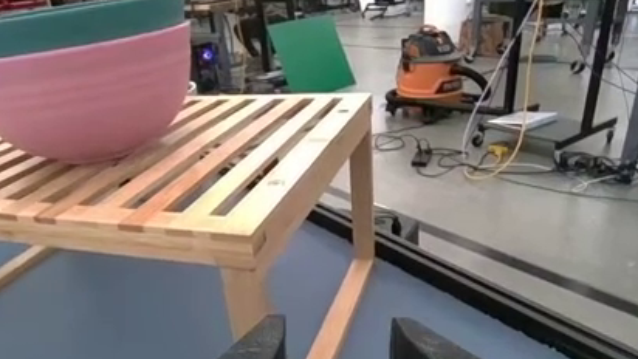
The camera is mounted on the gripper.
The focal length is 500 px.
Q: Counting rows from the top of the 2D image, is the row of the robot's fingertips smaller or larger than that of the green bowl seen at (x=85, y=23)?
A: larger
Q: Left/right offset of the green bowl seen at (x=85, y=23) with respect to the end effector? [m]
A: 0.122 left
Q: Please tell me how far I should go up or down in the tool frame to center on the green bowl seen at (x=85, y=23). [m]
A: 0.076 up
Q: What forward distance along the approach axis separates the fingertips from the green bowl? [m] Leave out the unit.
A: 0.196
